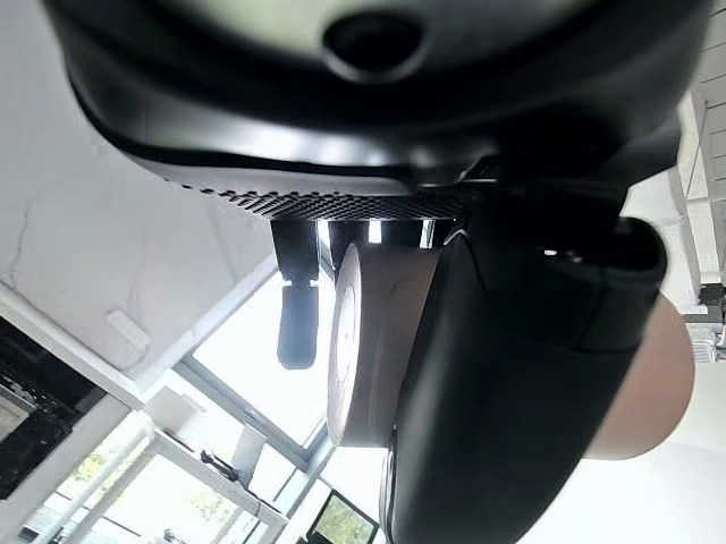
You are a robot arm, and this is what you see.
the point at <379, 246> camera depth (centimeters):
9.5
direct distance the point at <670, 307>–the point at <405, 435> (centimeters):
9.4
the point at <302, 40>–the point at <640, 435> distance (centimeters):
13.0
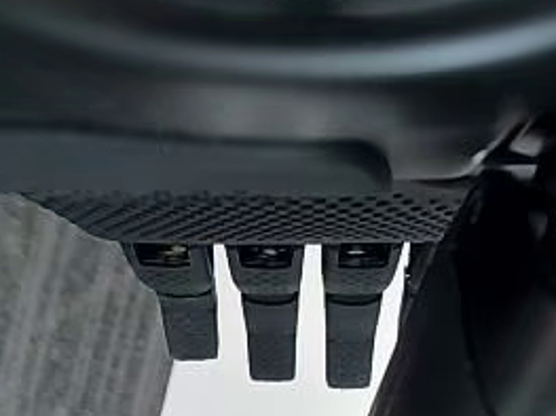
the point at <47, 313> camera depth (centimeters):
62.6
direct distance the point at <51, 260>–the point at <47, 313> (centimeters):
5.1
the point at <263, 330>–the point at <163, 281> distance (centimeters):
4.2
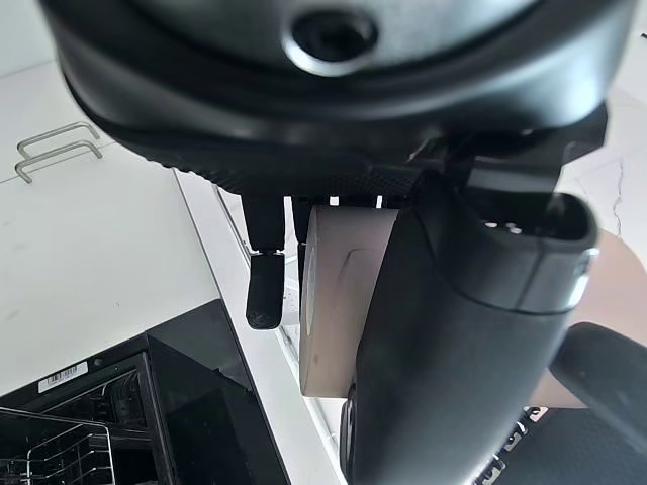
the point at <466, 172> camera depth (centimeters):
5.3
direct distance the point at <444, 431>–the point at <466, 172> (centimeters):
5.5
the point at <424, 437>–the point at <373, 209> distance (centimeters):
6.9
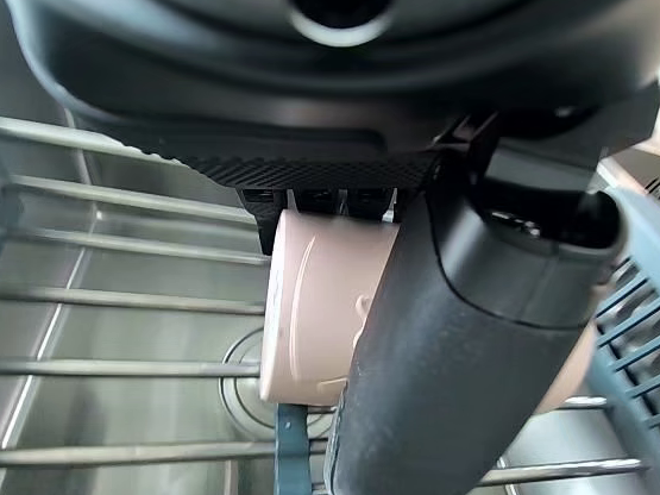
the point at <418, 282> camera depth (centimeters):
6.3
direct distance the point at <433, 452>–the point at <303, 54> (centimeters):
7.8
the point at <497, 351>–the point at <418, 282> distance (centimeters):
1.7
